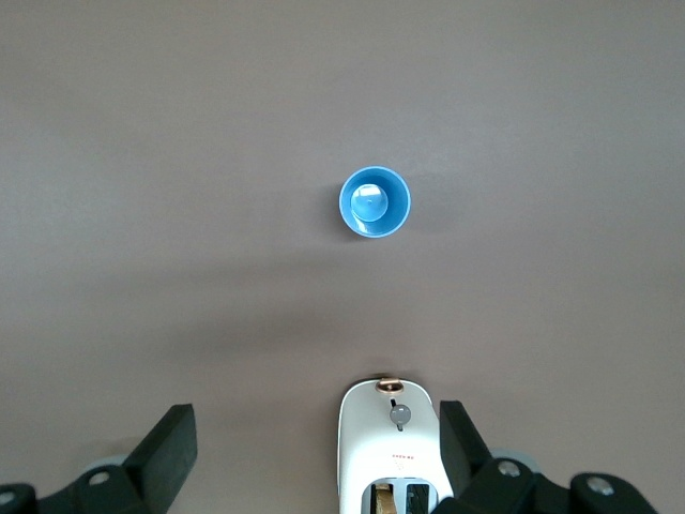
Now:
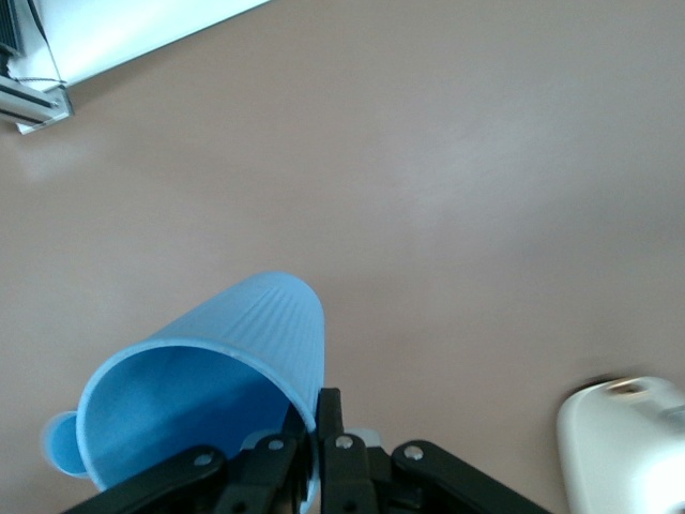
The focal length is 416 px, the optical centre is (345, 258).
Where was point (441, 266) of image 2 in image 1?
[269, 248]
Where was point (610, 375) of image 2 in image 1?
[389, 374]
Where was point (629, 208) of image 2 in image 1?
[437, 236]
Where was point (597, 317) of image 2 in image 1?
[391, 323]
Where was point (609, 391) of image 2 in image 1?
[380, 385]
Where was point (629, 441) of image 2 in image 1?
[364, 425]
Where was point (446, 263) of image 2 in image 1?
[274, 247]
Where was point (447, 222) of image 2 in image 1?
[282, 210]
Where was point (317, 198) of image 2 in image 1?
[170, 159]
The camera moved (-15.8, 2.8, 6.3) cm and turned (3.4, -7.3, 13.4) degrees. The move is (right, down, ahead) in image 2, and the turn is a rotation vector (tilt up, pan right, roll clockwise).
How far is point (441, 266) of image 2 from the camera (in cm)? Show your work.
In image 1: (269, 248)
Lens distortion: small
Corrected for the turn = (269, 248) rotated by (-3.4, 7.3, -13.4) degrees = (325, 284)
Disparity in x = 325 - 441 = -116 px
Pixels from centre = 325 - 345 = -20 px
Depth = (focal length * move right - pixels from centre * move ahead) / disparity = (416 * (-15.8) - (-20) * 6.3) / (-116) = (-6572.8 - (-126)) / (-116) = -6446.8 / (-116) = 55.6 cm
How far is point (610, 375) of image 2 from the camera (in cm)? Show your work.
In image 1: (389, 374)
Lens distortion: small
Corrected for the turn = (389, 374) rotated by (-3.4, 7.3, -13.4) degrees = (475, 384)
Disparity in x = 475 - 610 = -135 px
Pixels from centre = 475 - 345 = 130 px
Depth = (focal length * move right - pixels from centre * move ahead) / disparity = (416 * (-15.8) - 130 * 6.3) / (-135) = (-6572.8 - 819) / (-135) = -7391.8 / (-135) = 54.8 cm
